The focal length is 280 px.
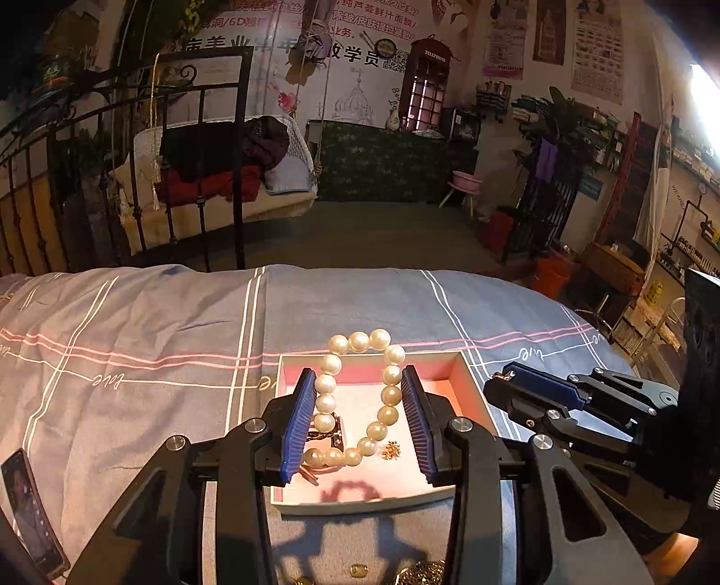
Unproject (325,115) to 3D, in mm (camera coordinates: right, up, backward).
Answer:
(-331, 1821, -2218)

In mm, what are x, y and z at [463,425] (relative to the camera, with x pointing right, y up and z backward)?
(32, -38, -76)

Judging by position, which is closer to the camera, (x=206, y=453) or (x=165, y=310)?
(x=206, y=453)

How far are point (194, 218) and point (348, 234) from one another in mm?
1050

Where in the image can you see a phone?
(27, 509)

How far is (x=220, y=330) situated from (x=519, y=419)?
1.172 feet

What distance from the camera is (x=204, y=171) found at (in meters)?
1.163

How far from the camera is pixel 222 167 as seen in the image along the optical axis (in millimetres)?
1217

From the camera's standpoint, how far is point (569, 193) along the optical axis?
1.924 metres

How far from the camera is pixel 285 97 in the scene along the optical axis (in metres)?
1.941

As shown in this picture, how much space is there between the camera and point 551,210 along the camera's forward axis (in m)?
2.075

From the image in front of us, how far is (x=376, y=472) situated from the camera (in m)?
0.224

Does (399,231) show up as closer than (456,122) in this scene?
Yes

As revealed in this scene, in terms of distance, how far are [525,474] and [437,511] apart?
7.56 inches

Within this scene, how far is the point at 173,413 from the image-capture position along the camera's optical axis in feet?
0.765

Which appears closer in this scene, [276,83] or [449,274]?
[449,274]

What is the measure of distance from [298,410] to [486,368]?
330mm

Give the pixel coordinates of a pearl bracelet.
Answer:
(356,396)

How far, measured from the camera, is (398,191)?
259.8 centimetres

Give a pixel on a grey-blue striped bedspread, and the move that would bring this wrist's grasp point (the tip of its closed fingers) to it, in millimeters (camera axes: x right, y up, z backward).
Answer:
[135, 360], offset (-297, -41, -141)

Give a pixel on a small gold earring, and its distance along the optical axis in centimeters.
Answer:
[392,450], 24.1 centimeters
